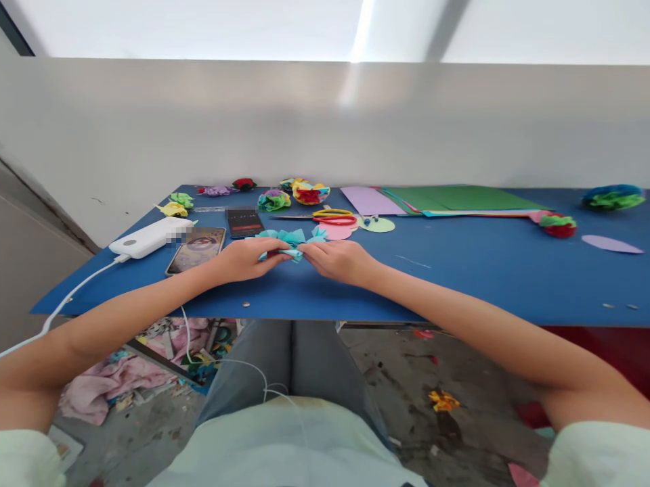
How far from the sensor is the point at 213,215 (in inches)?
19.49

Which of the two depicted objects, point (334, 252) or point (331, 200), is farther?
point (331, 200)

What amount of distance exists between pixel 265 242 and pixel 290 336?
43.9cm

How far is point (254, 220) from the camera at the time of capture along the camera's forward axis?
1.553 feet

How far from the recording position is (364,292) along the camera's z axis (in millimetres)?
332

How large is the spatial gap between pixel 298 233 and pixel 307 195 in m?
0.19

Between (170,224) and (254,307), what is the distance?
11.66 inches

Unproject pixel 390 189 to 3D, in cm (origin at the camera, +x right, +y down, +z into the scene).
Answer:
(20.7, -23.9, 77.7)

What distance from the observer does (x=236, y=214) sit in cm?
49.6

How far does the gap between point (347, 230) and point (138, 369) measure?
111.6 cm

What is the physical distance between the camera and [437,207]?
2.196 feet

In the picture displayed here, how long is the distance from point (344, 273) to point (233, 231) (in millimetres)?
265

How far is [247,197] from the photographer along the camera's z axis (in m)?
0.62

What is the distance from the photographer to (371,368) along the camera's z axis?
1033 millimetres

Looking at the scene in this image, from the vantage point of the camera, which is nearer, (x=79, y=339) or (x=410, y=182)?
(x=79, y=339)

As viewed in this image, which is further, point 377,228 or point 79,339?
point 377,228

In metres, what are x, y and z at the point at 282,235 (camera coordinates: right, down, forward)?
(-0.084, -0.021, 0.407)

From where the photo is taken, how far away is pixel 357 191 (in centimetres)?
71.2

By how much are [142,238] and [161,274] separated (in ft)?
0.37

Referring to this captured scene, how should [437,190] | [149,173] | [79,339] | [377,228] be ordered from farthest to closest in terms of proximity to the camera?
[437,190] → [149,173] → [377,228] → [79,339]

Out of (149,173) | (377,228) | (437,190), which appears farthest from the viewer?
(437,190)

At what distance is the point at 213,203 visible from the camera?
551 mm

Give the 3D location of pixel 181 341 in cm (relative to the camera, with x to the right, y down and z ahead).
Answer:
(-61.8, 56.8, 81.5)
